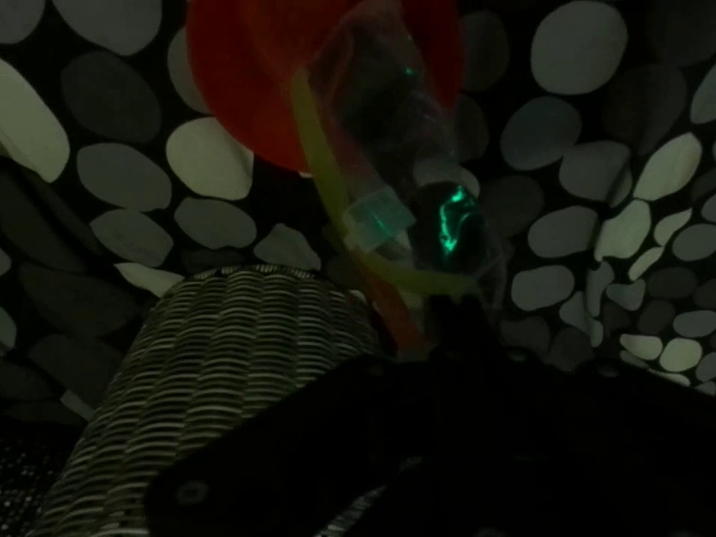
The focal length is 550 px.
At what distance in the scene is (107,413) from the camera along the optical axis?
309 millimetres

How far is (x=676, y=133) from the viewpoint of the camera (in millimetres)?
278

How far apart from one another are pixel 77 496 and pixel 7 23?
0.770 feet

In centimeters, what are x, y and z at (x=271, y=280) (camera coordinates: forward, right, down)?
(37.3, -6.0, 0.8)

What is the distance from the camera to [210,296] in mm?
361

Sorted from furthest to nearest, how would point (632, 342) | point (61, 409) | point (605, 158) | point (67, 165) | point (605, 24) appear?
point (61, 409)
point (632, 342)
point (67, 165)
point (605, 158)
point (605, 24)

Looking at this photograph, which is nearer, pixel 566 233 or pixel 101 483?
pixel 101 483

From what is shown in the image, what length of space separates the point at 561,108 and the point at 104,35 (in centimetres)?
23.2

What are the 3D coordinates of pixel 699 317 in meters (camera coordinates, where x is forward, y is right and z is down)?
(0.374, 0.231, 0.033)

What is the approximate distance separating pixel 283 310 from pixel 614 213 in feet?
0.675

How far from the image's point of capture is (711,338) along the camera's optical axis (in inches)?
15.13

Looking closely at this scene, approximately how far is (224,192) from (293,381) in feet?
0.399

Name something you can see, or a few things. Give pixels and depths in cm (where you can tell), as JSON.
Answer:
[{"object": "red bowl", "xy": [236, 89], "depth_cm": 27.2}, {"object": "basket", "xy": [227, 373], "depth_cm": 30.6}, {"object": "yellow strip", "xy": [316, 145]}]

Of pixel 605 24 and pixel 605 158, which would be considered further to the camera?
pixel 605 158

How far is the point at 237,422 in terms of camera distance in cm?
28.2

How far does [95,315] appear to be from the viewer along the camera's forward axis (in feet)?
1.364

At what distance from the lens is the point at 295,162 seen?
0.942 feet

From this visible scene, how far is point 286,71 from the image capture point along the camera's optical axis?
27.7cm
